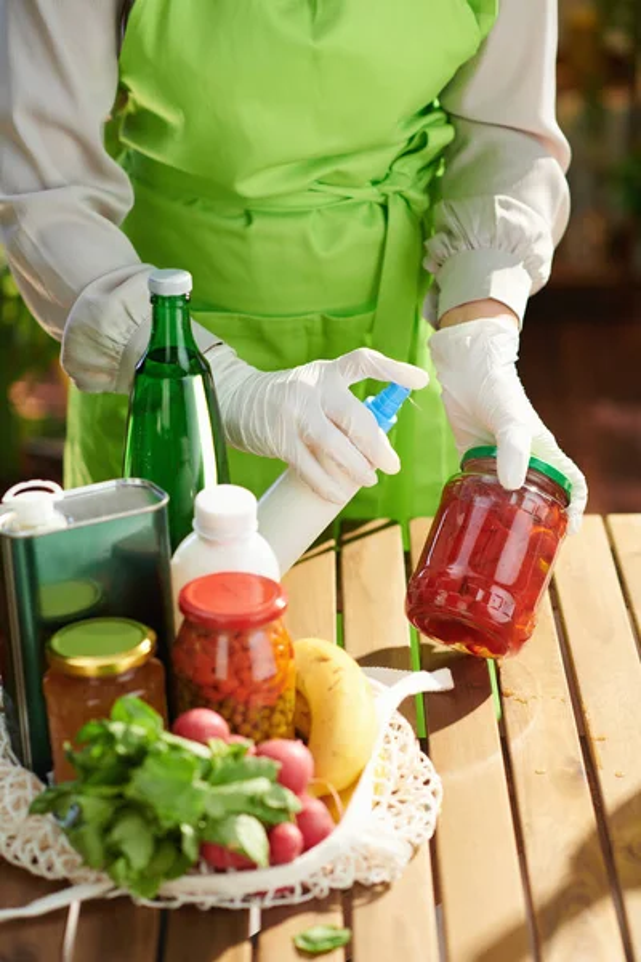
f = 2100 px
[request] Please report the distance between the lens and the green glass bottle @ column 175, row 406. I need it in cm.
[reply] 144.9 cm
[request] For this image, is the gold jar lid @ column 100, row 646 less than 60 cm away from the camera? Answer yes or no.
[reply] no
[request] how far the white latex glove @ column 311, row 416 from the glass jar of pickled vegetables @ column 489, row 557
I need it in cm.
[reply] 16.6 cm
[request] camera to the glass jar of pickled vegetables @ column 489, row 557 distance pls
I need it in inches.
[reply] 58.4 in
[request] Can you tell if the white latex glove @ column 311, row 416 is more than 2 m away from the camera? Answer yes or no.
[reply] no
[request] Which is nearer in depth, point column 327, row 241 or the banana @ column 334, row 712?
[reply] the banana @ column 334, row 712
